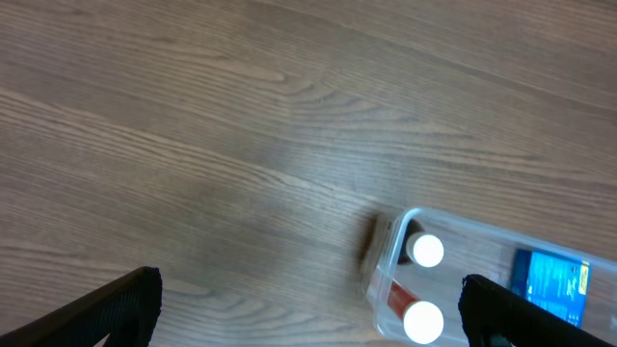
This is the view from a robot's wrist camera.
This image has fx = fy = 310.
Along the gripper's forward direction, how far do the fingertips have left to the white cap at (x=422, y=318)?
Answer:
0.112 metres
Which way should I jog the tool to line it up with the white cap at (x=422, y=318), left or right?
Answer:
right
